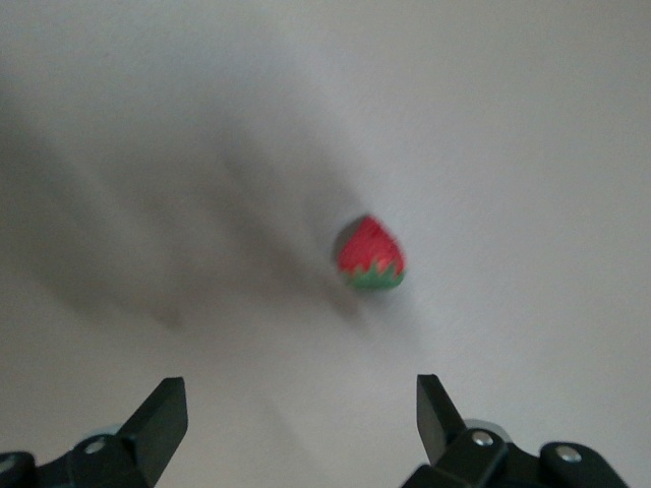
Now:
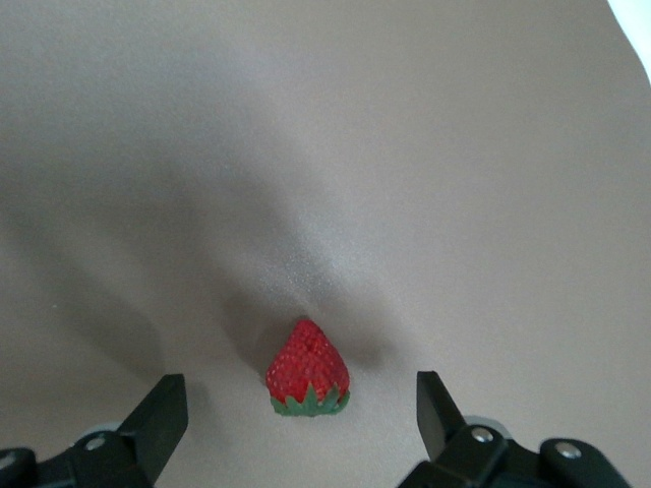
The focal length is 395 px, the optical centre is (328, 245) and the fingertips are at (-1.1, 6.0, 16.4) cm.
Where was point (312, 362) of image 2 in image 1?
[375, 244]
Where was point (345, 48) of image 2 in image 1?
out of view
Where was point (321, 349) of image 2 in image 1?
[382, 236]
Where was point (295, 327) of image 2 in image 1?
[362, 222]
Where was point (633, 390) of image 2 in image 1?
out of view
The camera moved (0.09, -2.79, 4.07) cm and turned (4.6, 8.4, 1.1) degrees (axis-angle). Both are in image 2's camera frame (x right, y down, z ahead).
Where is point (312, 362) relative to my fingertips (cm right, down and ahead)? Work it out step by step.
In image 1: (375, 244)
Lens distortion: small
Corrected for the turn = (375, 244) rotated by (-4.6, -8.4, -1.1) degrees = (317, 275)
Disparity in y = 275 - 362 = -87 px
Pixels from centre = 275 - 245 = 30 px
Depth = (focal length * move down - pixels from centre * move ahead) / disparity = (395 * (-2.79) - 30 * 4.07) / (-87) = (-1102.05 - 122.1) / (-87) = -1224.15 / (-87) = 14.1 cm
Right of the camera = (x - centre x) * depth / focal length = (312 - 328) * 14.1 / 395 = -0.6 cm
Down from the camera = (y - centre y) * depth / focal length = (362 - 245) * 14.1 / 395 = 4.2 cm
Offset = (right, down, depth) - fingertips = (-0.6, 4.2, 14.1) - (-1.1, 6.0, 16.4) = (0.5, -1.8, -2.3) cm
Between the fingers? no
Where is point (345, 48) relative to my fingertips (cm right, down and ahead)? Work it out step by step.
In image 1: out of view, so can't triangulate
Estimated depth ~ 16.1 cm
Right of the camera = (x - centre x) * depth / focal length = (345 - 328) * 16.1 / 395 = 0.7 cm
Down from the camera = (y - centre y) * depth / focal length = (48 - 245) * 16.1 / 395 = -8.0 cm
Offset = (right, down, depth) - fingertips = (0.7, -8.0, 16.1) - (-1.1, 6.0, 16.4) = (1.8, -14.0, -0.3) cm
Between the fingers? no
